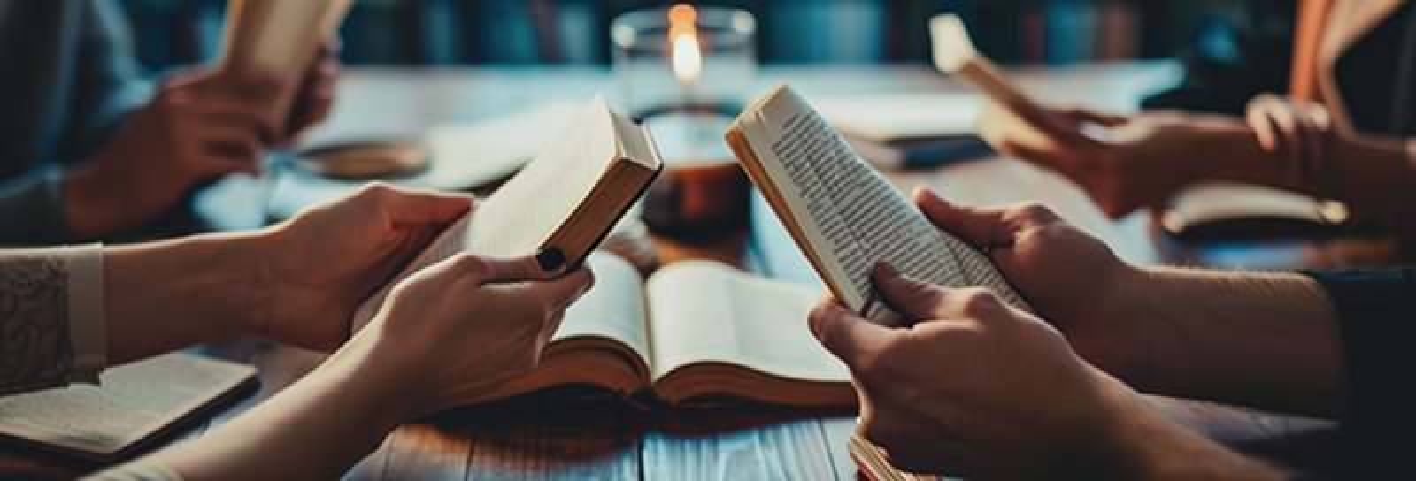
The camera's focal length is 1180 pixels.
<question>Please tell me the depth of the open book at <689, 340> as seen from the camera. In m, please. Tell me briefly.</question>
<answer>The range from the camera to the open book at <689, 340> is 0.800 meters.</answer>
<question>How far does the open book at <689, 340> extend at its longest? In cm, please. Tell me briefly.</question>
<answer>The estimated length of the open book at <689, 340> is 26.0 centimeters.</answer>
